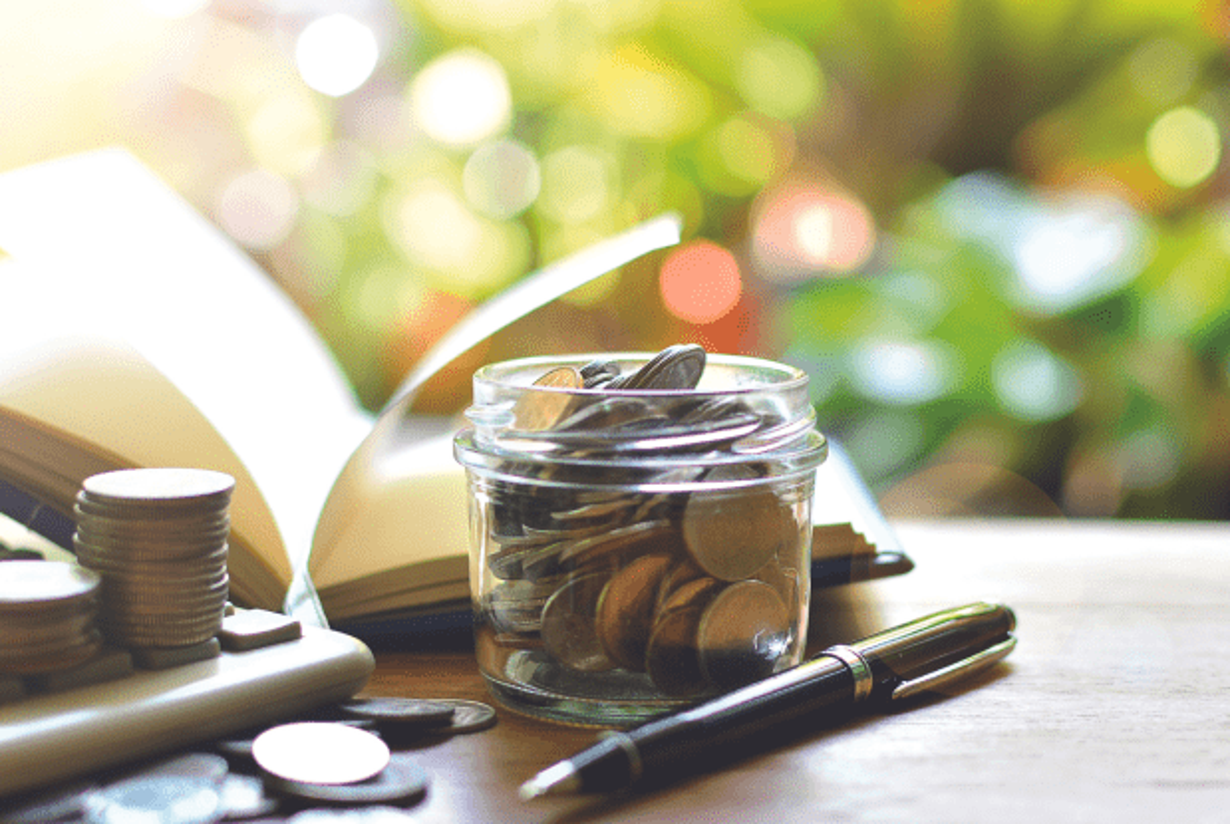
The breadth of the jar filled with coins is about 7 centimeters.
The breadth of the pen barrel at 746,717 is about 1 centimeter.
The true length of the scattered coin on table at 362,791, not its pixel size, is 3 centimeters.
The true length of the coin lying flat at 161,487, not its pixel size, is 3 centimeters.
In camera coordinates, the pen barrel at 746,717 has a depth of 31 centimeters.
